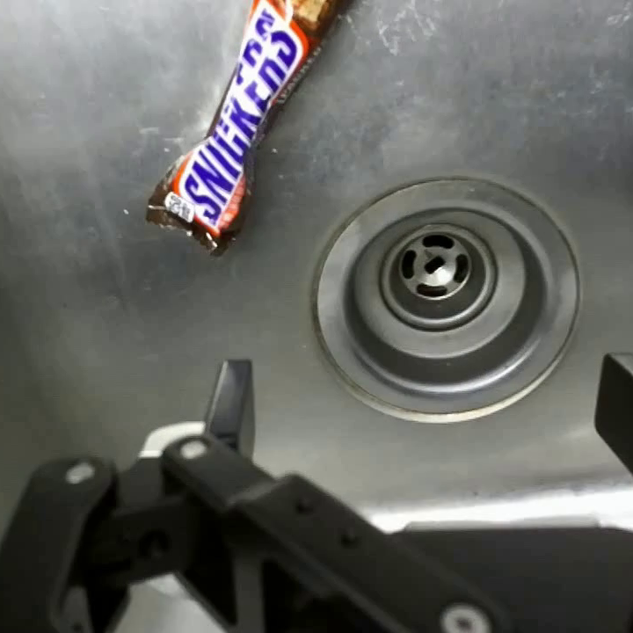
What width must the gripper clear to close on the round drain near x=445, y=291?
approximately 11.5 cm
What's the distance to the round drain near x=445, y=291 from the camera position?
approximately 31.6 cm
